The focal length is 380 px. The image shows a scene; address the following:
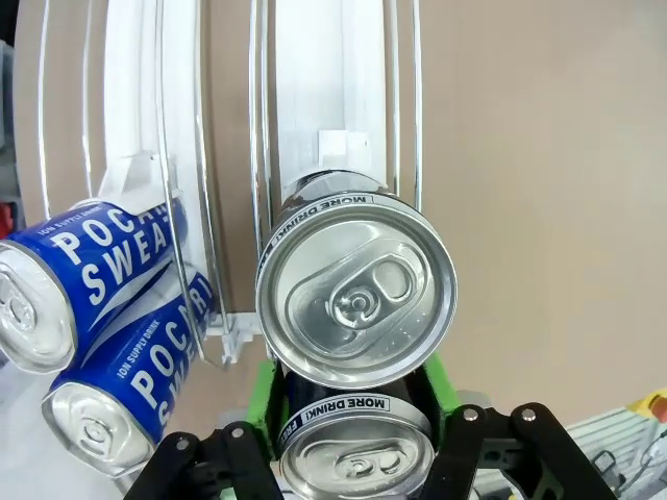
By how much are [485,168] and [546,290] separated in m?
0.113

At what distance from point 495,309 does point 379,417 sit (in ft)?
0.649

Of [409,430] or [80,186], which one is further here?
[80,186]

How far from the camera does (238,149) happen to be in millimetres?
218

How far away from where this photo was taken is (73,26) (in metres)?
0.176

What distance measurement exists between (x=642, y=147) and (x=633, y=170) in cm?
2.4

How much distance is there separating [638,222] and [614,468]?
0.592 metres

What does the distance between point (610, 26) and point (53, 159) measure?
1.446ft

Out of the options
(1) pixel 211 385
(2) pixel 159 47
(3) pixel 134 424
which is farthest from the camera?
(1) pixel 211 385

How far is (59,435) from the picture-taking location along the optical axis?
0.115m

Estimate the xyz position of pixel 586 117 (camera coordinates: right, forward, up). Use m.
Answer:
(0.185, 0.226, 0.115)

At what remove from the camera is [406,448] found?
0.109 m

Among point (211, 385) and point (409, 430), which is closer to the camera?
point (409, 430)

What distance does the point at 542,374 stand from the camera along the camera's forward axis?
0.975ft

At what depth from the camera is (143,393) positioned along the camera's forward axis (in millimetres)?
128

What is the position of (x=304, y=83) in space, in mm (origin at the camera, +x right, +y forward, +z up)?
(-22, 206, 111)

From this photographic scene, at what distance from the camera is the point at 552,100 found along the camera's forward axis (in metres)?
0.221

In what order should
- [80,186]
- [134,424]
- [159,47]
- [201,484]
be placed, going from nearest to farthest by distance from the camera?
[201,484] → [134,424] → [159,47] → [80,186]

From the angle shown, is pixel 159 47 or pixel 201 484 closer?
pixel 201 484

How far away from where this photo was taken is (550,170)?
238mm

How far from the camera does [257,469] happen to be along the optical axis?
87mm

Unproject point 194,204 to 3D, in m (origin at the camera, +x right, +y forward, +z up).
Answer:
(-0.092, 0.222, 0.041)

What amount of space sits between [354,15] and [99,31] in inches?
6.83
